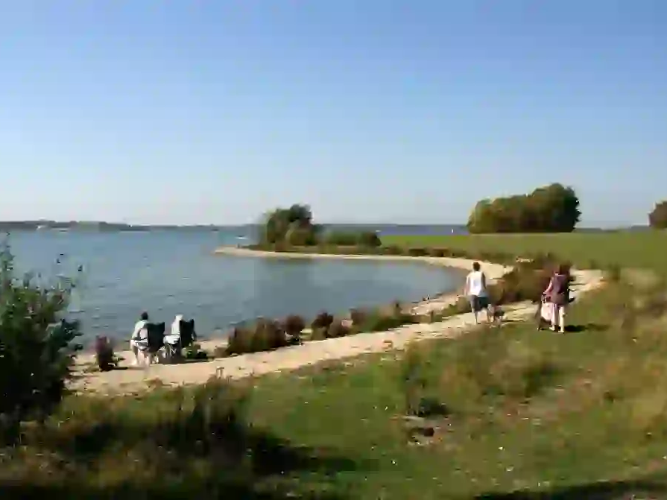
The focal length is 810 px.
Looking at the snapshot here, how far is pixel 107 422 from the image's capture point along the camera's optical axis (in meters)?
8.79

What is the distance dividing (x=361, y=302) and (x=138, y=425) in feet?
115

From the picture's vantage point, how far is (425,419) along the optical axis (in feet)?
34.2

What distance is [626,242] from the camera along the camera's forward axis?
78692mm

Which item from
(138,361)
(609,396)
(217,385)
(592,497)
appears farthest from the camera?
(138,361)

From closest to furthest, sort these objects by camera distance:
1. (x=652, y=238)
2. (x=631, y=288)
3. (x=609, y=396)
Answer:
(x=609, y=396)
(x=631, y=288)
(x=652, y=238)

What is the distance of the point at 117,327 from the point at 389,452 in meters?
24.1

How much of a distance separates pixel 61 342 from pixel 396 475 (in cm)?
364

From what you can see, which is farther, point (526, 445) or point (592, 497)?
point (526, 445)

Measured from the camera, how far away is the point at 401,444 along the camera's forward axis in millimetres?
9059

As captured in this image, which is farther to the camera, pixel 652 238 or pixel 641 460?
pixel 652 238

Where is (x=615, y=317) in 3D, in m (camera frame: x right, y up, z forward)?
(7.09, -1.68, 20.41)

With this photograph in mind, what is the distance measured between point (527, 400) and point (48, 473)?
705cm

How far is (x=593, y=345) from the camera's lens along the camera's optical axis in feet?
52.4

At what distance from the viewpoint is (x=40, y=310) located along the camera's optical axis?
807 centimetres

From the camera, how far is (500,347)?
15.7 meters

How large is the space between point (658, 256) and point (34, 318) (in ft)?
180

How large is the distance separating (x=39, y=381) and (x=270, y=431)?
106 inches

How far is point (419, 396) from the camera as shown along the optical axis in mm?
10831

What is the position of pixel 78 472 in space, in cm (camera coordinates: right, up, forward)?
(-212, -185, 668)

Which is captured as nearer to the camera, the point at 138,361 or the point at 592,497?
the point at 592,497

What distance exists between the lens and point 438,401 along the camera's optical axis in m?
11.2

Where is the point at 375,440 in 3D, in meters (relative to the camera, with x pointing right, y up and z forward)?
(0.48, -2.17, 9.26)
